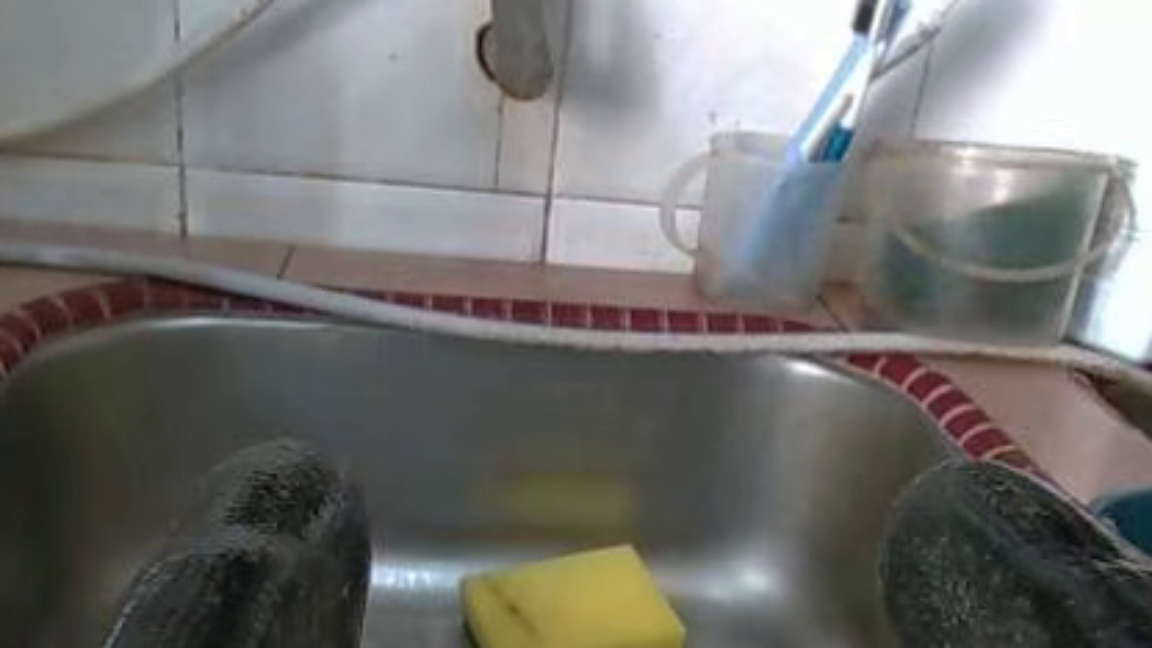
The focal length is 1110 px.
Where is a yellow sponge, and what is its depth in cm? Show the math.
Position in the image: (571, 618)
Edge pixels: (469, 639), (668, 603)
Span in pixels = √((668 - 469)² + (639 - 603)²) = 202 px
True span ≈ 10.0 cm
Distance = focal length · true span / span in pixels = 1110 · 10.0 / 202 = 55.0 cm
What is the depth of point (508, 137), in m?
0.583
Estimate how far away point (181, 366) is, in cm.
51.5
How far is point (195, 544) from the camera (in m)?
0.078
